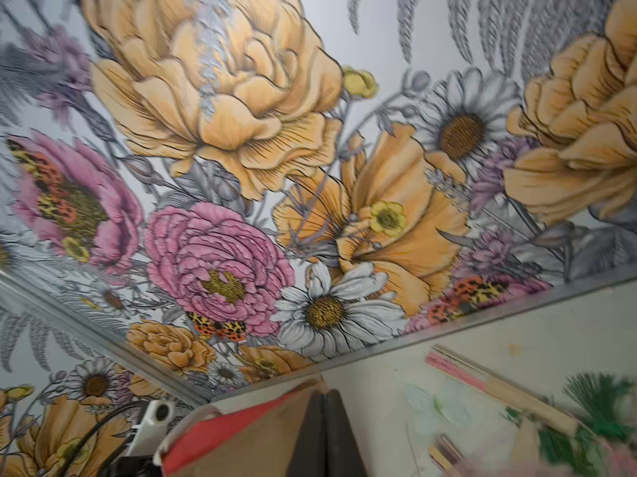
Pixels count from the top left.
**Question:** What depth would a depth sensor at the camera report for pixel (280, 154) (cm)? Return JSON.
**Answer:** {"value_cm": 40.7}

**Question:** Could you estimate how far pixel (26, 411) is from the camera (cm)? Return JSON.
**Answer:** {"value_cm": 60.8}

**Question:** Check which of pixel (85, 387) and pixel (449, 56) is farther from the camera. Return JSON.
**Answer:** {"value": "pixel (85, 387)"}

